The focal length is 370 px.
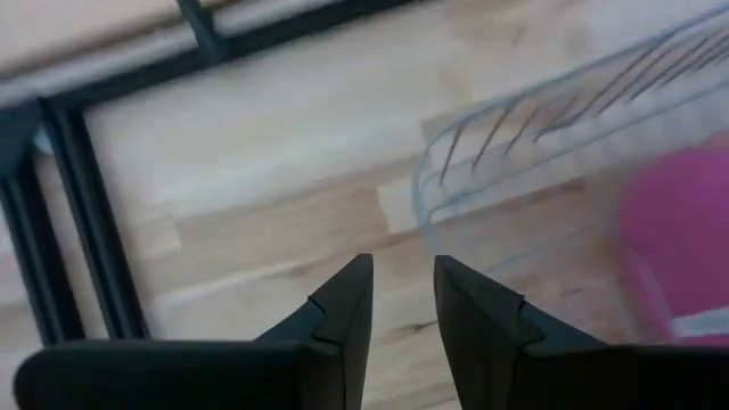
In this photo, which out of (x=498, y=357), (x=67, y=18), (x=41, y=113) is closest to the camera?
(x=498, y=357)

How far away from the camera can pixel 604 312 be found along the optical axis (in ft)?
1.013

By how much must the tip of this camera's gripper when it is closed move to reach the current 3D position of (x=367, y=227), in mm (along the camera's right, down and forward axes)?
(-11, -3, 208)

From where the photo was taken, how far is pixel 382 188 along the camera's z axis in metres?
0.317

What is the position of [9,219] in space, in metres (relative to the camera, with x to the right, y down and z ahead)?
(-0.299, 0.009, 0.304)

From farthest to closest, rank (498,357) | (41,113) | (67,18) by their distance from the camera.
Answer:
(67,18)
(41,113)
(498,357)

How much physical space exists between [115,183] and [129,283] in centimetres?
8.8

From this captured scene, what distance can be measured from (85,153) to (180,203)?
9.3cm

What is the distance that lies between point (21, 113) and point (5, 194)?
68mm

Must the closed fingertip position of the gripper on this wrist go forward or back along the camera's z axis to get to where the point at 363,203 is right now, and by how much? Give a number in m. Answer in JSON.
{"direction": "forward", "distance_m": 0.208}

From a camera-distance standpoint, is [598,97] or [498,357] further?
[598,97]

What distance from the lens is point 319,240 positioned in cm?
31.8

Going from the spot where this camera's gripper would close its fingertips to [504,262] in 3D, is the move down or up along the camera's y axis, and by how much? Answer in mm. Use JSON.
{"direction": "down", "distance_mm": 27}

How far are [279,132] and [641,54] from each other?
31.5cm

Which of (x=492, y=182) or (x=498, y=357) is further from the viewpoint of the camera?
(x=492, y=182)

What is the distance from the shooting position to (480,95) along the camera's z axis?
0.314m

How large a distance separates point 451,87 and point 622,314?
241 millimetres

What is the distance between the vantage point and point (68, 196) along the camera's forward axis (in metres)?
0.305

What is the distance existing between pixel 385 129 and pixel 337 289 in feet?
0.830

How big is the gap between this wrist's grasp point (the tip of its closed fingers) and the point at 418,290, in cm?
21.4

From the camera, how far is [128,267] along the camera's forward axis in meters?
0.320

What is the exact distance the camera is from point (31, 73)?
1.119 ft

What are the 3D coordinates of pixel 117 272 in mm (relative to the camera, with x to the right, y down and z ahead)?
(-214, 55, 312)

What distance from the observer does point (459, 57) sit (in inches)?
12.37

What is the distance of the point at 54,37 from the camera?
1.113 feet

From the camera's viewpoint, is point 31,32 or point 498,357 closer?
point 498,357

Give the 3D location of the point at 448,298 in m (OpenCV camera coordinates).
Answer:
(0.019, 0.022, 0.089)
